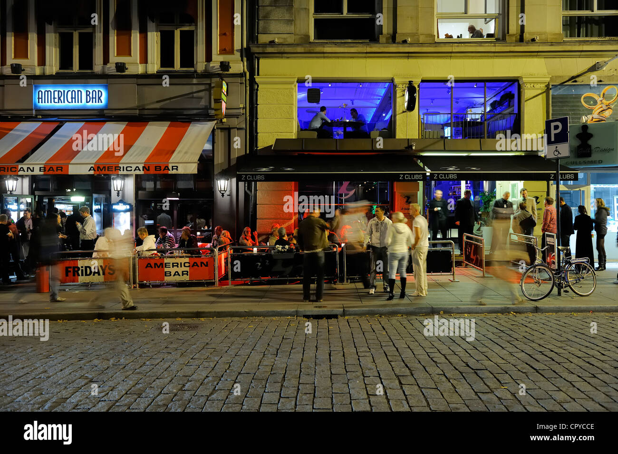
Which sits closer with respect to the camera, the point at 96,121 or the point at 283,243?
the point at 283,243

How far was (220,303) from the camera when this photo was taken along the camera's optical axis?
9.16 meters

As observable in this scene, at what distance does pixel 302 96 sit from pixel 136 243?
8029 millimetres

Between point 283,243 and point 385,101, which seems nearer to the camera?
point 283,243

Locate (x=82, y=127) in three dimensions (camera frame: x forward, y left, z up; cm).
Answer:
(1474, 782, 346)

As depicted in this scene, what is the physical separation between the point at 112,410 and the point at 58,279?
706cm

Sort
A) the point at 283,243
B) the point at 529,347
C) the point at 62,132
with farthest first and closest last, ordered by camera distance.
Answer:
1. the point at 62,132
2. the point at 283,243
3. the point at 529,347

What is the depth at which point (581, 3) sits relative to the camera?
1527 cm

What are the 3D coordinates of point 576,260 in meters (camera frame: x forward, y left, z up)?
(9.50, -5.97, -0.76)

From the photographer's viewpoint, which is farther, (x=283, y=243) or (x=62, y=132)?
(x=62, y=132)

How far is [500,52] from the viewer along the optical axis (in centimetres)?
1501

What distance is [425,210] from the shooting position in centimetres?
1506

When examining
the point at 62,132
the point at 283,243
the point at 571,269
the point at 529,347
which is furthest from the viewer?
the point at 62,132

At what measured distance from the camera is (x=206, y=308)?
28.3ft

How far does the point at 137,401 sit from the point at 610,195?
15.8 m

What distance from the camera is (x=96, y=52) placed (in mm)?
15289

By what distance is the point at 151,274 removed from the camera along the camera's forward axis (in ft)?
37.0

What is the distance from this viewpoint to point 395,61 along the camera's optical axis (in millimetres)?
15109

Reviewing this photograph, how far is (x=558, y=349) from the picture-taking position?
18.7ft

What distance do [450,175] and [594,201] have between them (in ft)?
18.2

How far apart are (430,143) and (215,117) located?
7.57 metres

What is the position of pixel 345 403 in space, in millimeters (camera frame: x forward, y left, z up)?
(3992, -341, -1655)

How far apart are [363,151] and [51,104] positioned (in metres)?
11.2
